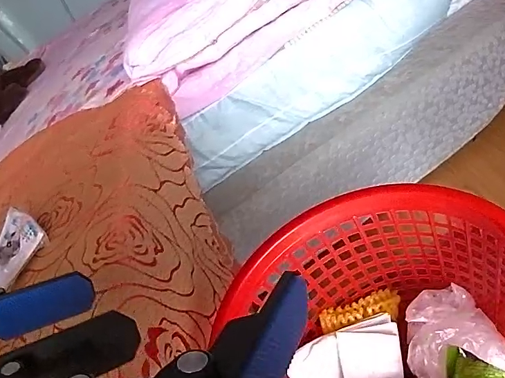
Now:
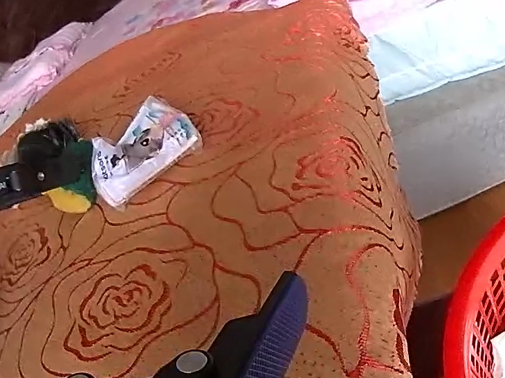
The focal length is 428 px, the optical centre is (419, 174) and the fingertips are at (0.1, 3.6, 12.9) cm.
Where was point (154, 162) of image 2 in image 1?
[17, 258]
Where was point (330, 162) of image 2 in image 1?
[114, 237]
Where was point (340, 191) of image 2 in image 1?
[118, 259]
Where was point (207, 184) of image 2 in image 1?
[50, 268]
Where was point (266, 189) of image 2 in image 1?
[80, 265]
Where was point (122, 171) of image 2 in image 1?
out of view
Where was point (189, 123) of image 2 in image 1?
[34, 224]
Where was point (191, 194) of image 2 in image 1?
[42, 278]
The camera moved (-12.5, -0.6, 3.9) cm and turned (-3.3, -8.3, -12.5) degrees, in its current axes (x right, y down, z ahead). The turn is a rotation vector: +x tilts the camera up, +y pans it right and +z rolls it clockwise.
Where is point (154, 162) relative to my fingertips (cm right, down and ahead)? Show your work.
Match in image 1: (17, 258)
Lens distortion: too large to triangulate
Depth by eye: about 21.7 cm
Right of the camera: about -15.7 cm
Down from the camera: about -0.7 cm
From the fingertips = (right, down, depth) - fingertips = (-15.7, -0.7, 21.7) - (0.1, 3.6, 12.9) = (-15.8, -4.3, 8.8) cm
Between the fingers? no
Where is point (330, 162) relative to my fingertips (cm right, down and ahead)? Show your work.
Match in image 1: (114, 237)
Lens distortion: too large to triangulate
Depth by eye: about 21.7 cm
Right of the camera = (x - centre x) * depth / focal length = (330 - 419) * 21.7 / 428 = -4.5 cm
Down from the camera = (y - centre y) * depth / focal length = (162 - 174) * 21.7 / 428 = -0.6 cm
From the fingertips = (right, down, depth) - fingertips = (-4.5, -0.6, 21.7) - (0.1, 3.6, 12.9) = (-4.6, -4.2, 8.8) cm
Between the fingers? no
